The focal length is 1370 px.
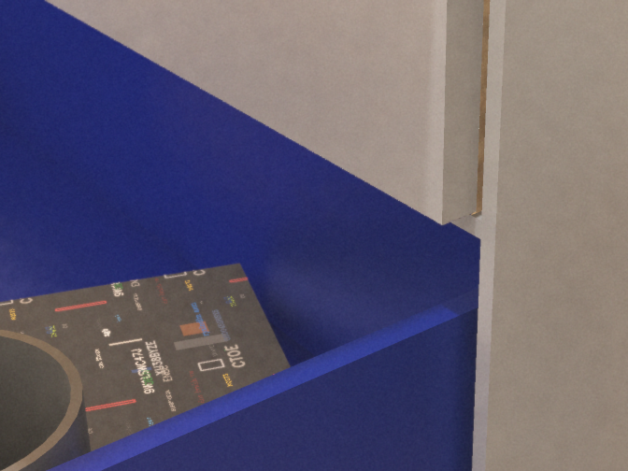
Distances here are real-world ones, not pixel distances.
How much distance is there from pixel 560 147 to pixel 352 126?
58 millimetres

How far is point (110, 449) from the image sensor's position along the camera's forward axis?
33.1 cm

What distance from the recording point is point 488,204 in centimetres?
35.9

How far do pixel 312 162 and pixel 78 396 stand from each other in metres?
0.17

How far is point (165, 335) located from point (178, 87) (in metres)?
0.11

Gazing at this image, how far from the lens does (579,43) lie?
352 millimetres

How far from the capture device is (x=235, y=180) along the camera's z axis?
1.804 ft

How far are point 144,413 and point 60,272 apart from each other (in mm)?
154

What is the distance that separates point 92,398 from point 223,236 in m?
0.12

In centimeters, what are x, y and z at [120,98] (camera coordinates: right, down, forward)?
(-8.8, -6.2, 61.6)

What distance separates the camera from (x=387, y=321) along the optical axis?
0.49 metres

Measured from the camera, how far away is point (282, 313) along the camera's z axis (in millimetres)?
551

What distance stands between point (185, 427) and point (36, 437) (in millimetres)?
70

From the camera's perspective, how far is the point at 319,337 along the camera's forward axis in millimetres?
533

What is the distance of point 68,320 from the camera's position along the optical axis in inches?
20.48

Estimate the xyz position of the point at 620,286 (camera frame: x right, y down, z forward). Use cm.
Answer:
(9.1, 1.5, 40.3)

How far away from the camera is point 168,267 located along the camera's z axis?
0.60 meters

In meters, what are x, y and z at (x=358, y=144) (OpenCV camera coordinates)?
(0.012, -0.025, 0.380)
